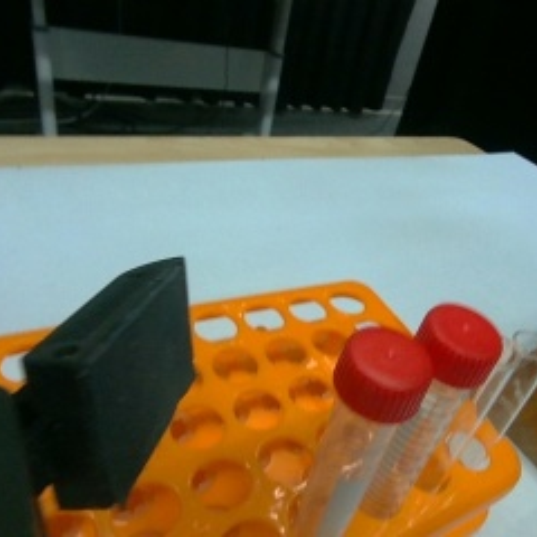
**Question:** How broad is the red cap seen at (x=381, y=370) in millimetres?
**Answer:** 20 millimetres

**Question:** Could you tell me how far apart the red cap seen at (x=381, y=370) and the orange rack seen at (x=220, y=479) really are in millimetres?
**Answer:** 85 millimetres

